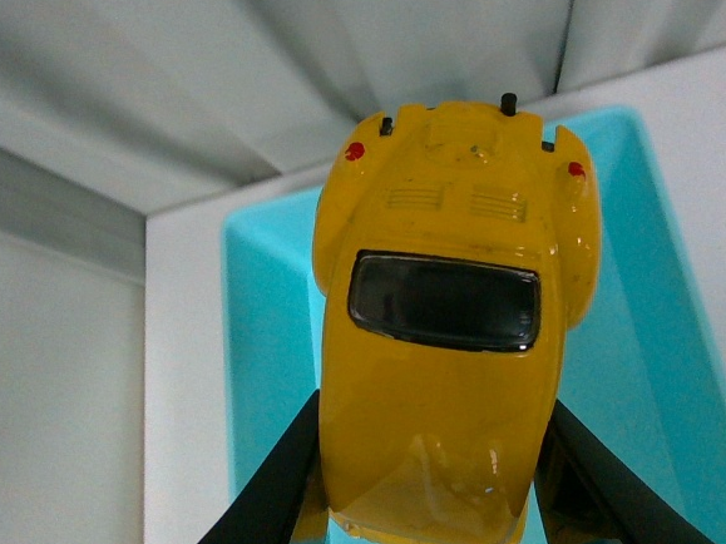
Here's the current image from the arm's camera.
The Euclidean distance from the yellow beetle toy @ (444,356) to point (129,428) measures 0.42 m.
Of the yellow beetle toy @ (444,356) and point (172,387), the shallower in depth is the yellow beetle toy @ (444,356).
Checking point (129,428) against point (459,387), the one with less depth is point (459,387).
The range from the camera to point (34,166) is 0.36 m.
The camera sees point (14,226) at a depth of 0.35 m.
From the lens, point (526,248) is about 0.07 m away.
The distance between the lens and point (346,375) is 0.07 m.
